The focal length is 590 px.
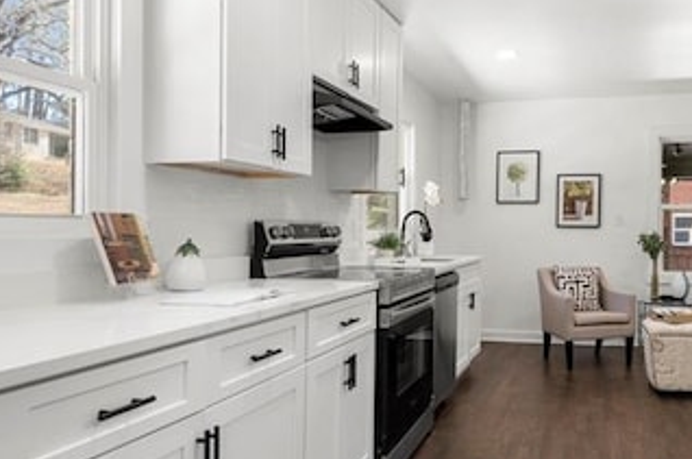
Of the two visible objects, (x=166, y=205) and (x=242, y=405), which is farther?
(x=166, y=205)

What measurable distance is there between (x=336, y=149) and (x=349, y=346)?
158 centimetres

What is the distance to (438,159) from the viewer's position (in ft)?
20.1

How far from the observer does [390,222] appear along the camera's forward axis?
4.91 metres

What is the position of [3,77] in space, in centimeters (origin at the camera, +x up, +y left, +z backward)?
(45, 94, -189)

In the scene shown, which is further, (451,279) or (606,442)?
(451,279)

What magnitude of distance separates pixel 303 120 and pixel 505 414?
2231 millimetres

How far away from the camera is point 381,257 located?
4.61 metres

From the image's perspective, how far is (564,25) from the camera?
348 cm

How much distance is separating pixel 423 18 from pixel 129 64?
2002 millimetres

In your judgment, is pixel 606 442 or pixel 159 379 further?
pixel 606 442

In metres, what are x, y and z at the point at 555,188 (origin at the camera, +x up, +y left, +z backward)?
(0.43, -2.19, -5.75)

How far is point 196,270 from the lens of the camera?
7.39 feet

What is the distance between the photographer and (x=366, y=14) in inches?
126

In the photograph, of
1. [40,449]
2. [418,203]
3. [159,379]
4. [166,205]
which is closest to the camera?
[40,449]

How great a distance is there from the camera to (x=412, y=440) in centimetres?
300

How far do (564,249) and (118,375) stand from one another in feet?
16.9

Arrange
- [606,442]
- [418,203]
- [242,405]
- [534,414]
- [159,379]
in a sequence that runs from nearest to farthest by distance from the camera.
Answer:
[159,379] → [242,405] → [606,442] → [534,414] → [418,203]

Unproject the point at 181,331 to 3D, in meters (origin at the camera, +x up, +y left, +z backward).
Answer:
(-0.23, 0.36, -1.51)

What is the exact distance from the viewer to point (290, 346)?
2.01 m

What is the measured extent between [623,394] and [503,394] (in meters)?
0.83

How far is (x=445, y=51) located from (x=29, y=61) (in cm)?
295

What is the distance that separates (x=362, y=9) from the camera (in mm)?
3145
